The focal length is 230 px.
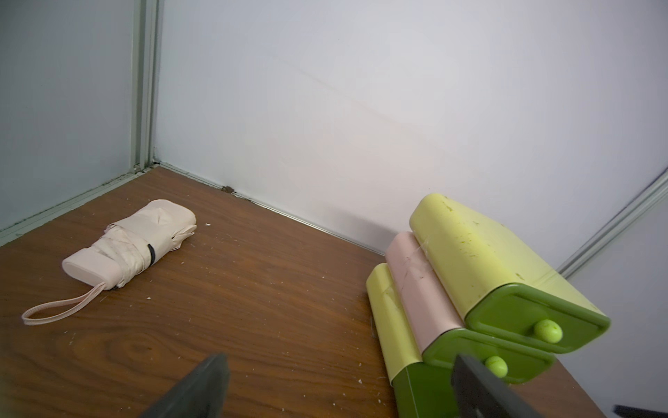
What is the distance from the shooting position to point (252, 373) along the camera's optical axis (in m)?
0.266

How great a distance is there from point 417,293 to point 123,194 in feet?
1.632

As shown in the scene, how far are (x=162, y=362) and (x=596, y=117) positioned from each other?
0.892 metres

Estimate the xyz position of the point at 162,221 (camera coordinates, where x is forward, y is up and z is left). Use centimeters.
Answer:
(32.9, 0.7, 24.1)

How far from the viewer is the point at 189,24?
1.453ft

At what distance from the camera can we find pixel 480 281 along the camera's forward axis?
250 millimetres

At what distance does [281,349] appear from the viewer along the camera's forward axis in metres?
0.308

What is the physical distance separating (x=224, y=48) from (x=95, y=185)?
334mm

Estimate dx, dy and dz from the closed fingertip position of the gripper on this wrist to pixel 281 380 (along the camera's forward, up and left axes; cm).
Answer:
(18.1, -11.8, 6.2)

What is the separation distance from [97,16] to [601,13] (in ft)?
2.774

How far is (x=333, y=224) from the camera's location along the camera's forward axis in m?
0.648

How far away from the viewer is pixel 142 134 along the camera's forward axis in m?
0.493

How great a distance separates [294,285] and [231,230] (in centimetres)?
16.0

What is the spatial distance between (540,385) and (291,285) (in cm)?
58.2

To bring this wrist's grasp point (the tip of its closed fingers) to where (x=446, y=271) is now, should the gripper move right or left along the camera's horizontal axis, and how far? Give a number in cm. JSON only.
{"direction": "right", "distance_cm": 14.0}

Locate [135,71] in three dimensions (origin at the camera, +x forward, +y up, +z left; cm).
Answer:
(43.0, 26.7, 36.5)

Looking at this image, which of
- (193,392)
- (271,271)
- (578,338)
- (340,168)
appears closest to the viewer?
(193,392)

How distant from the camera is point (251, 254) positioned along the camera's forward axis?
42.1 centimetres

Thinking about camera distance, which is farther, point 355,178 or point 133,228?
point 355,178

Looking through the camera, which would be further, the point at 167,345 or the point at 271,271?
the point at 271,271

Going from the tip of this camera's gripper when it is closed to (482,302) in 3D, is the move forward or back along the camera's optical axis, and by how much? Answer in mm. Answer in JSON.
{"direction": "forward", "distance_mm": 149}

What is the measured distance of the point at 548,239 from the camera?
2.229ft

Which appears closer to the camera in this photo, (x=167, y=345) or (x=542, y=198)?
(x=167, y=345)

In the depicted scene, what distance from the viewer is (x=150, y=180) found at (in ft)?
1.496

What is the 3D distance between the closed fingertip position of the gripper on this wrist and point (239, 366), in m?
0.225

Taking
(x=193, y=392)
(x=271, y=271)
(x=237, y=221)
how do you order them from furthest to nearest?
(x=237, y=221), (x=271, y=271), (x=193, y=392)

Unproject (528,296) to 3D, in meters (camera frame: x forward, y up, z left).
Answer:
(0.238, -0.066, -0.197)
